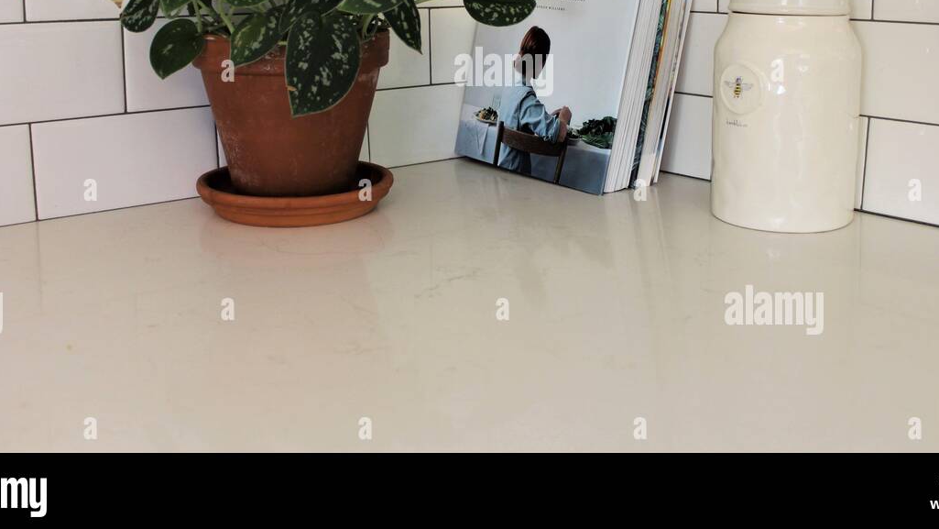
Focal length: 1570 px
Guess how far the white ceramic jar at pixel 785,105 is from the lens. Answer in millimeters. 1333 mm.
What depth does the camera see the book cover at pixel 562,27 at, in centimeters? Looks like 153.7 cm.
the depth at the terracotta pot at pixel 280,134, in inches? About 53.8 in from the camera.
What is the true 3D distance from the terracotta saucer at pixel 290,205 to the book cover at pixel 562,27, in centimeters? I get 33.6 cm.
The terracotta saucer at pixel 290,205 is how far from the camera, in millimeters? It's 1374 mm away.
